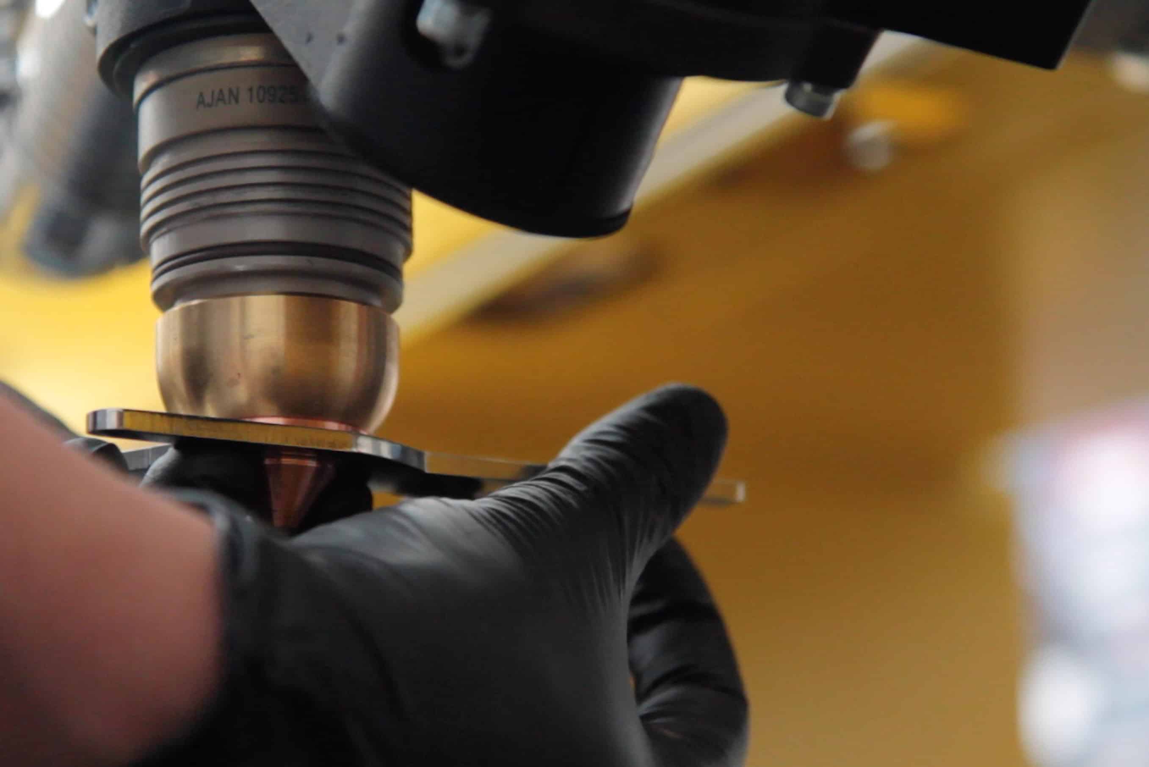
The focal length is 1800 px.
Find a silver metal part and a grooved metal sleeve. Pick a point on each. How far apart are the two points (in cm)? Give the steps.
Silver metal part: at (340, 445), depth ≈ 34.9 cm
Grooved metal sleeve: at (259, 184), depth ≈ 36.5 cm
Offset across the image ≈ 5.6 cm
Depth offset = 36.5 − 34.9 = 1.6 cm
Distance = √(offset across the image² + depth offset²) = √(5.6² + 1.6²) = 5.8 cm
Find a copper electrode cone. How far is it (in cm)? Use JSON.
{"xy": [280, 376], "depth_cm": 36.5}
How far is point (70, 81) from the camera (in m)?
0.493
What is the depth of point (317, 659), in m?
0.288
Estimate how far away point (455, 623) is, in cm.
31.3
